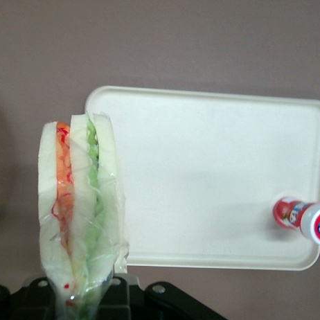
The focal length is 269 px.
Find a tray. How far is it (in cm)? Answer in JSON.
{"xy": [209, 180], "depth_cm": 41.4}
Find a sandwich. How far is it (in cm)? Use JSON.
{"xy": [80, 222], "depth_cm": 12.0}
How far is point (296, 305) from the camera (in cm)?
43.5
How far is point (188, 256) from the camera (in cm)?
42.1
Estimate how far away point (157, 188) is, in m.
0.411
